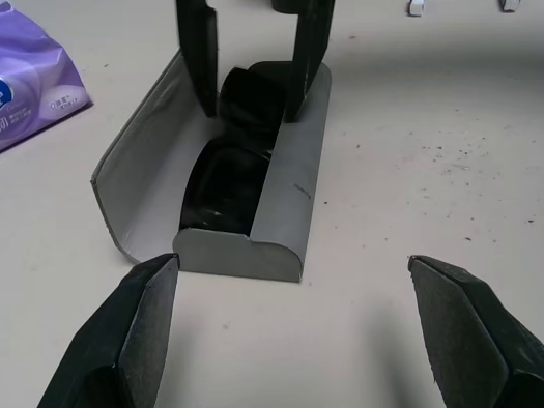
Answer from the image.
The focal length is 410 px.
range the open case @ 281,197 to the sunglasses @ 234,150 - 43 millimetres
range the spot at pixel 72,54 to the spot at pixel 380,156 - 315 millimetres
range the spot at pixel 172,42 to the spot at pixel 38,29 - 127 millimetres
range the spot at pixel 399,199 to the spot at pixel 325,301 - 69 millimetres
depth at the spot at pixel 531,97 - 249 millimetres
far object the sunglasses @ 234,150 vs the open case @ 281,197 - The sunglasses
